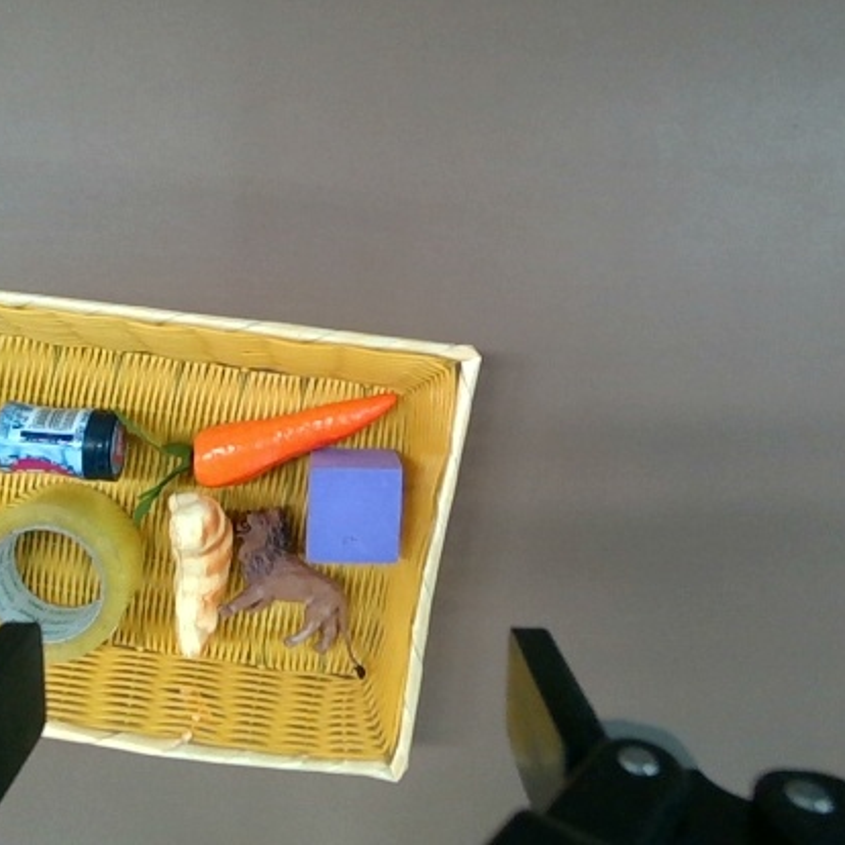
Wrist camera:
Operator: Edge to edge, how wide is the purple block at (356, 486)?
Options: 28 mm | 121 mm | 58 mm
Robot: 58 mm
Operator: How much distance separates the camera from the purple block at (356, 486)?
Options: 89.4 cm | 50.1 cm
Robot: 50.1 cm
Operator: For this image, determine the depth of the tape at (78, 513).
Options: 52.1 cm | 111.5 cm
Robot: 52.1 cm
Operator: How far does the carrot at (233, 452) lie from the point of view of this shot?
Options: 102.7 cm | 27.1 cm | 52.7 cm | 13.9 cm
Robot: 52.7 cm
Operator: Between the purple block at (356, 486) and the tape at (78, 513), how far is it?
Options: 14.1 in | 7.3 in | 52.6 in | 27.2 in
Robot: 7.3 in
